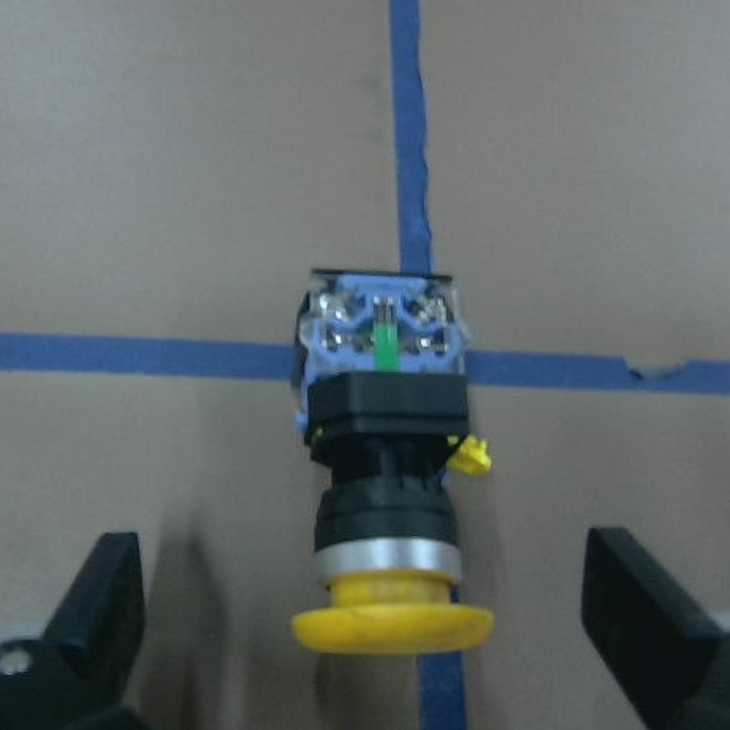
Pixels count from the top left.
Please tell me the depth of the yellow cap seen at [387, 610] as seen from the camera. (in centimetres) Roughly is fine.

approximately 13 centimetres

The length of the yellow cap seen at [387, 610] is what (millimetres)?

approximately 33 millimetres

